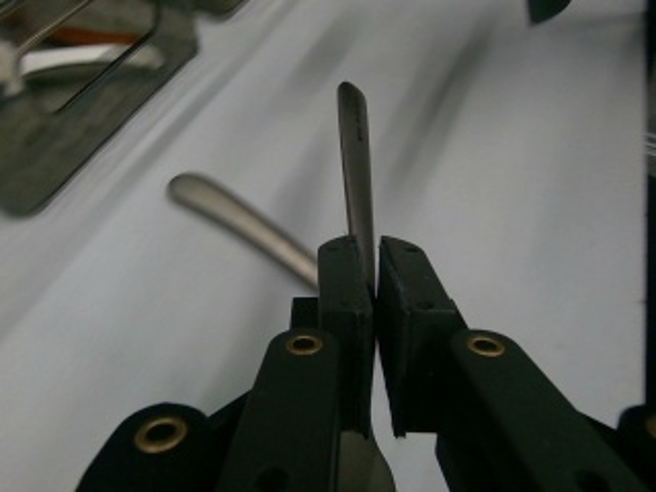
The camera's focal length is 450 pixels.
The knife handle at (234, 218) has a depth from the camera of 19.6 centimeters.
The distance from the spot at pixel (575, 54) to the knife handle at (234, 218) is 24.8 centimeters.
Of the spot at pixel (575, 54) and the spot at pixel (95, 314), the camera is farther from the spot at pixel (575, 54).
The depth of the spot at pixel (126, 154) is 22.1 centimeters.
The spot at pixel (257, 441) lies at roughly 5.1 centimeters from the camera.
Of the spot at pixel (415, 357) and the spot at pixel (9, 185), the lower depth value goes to the spot at pixel (415, 357).
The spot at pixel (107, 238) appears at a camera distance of 19.3 centimeters.
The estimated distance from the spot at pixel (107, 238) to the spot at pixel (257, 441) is 17.0 centimeters.
